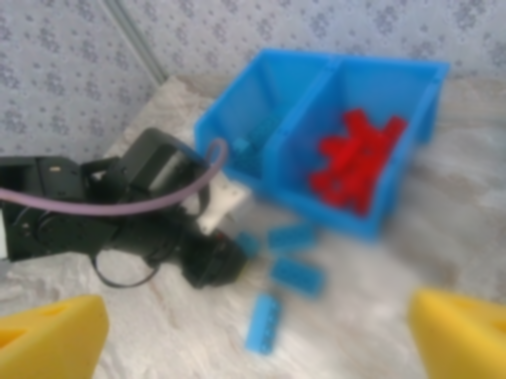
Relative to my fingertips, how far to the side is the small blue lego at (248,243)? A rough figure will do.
left 8 millimetres
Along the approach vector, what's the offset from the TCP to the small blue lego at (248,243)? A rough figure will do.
293 millimetres
